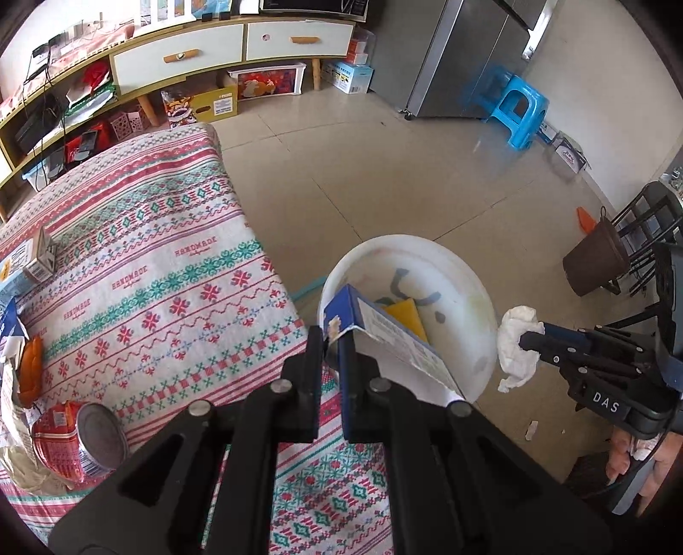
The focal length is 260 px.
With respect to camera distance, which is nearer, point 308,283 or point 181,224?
point 181,224

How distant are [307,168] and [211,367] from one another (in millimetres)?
701

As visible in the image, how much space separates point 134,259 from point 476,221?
0.92 m

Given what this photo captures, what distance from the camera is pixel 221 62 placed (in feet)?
2.25

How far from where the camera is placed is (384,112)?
106.7cm

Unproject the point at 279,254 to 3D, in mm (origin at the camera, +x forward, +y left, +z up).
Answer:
(596, 116, 33)

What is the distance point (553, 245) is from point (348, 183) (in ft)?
3.21

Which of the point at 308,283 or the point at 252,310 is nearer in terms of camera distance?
the point at 252,310

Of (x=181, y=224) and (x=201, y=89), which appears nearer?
(x=181, y=224)

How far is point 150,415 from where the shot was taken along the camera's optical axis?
13.6 cm

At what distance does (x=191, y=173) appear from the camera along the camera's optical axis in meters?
0.26

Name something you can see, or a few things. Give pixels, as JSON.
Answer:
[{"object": "red can", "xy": [81, 440]}, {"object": "small carton", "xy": [41, 256]}]

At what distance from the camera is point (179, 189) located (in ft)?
0.81

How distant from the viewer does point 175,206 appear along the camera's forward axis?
0.758 ft

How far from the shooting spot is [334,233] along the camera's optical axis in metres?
0.65

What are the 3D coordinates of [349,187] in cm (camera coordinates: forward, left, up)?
(74.5, -5.6, 23.7)

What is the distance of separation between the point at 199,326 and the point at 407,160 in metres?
0.91

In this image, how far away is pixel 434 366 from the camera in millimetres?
132
